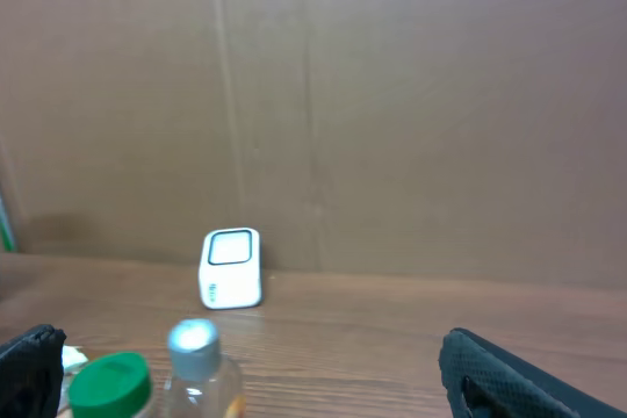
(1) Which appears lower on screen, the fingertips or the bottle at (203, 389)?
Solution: the bottle at (203, 389)
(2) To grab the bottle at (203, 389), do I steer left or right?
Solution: left
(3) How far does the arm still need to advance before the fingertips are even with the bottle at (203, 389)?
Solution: 0.087 m
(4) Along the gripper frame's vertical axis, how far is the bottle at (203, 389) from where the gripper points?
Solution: 0.122 m down
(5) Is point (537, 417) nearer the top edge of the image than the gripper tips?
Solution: no
